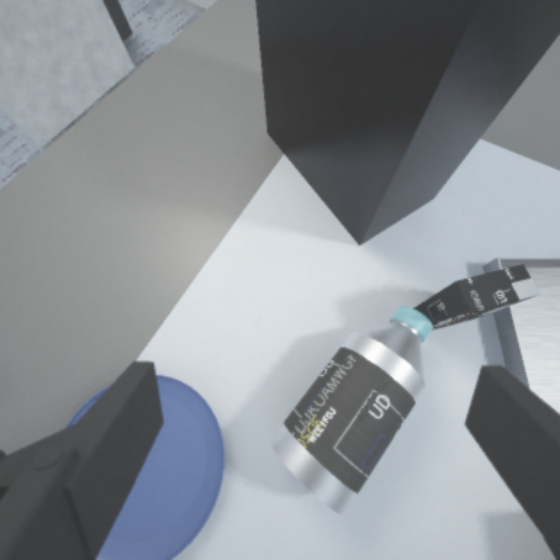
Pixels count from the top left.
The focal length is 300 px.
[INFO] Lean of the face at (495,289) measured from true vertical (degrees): 90
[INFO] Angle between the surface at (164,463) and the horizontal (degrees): 0
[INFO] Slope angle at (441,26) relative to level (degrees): 90
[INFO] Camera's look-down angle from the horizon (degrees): 70
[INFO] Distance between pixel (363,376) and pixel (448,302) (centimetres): 8
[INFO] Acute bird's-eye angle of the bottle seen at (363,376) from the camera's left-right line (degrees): 50
